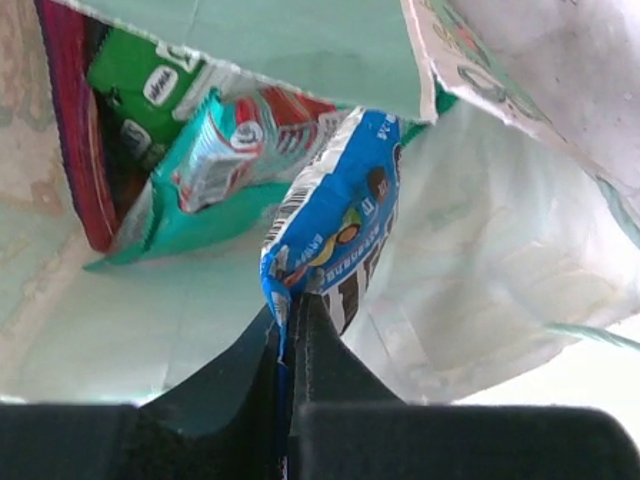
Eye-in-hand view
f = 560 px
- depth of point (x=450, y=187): 28.0 centimetres
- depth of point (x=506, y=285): 27.3 centimetres
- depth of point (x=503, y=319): 27.6 centimetres
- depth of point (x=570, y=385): 26.5 centimetres
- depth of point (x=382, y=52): 13.6 centimetres
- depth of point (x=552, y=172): 24.6 centimetres
